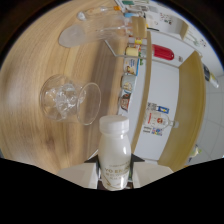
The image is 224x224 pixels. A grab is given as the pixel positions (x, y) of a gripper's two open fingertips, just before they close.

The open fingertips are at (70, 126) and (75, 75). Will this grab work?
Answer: Yes

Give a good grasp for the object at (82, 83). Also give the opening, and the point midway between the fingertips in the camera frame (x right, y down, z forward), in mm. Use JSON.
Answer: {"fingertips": [[67, 128], [78, 74]], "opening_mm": 87, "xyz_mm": [-61, -17, 121]}

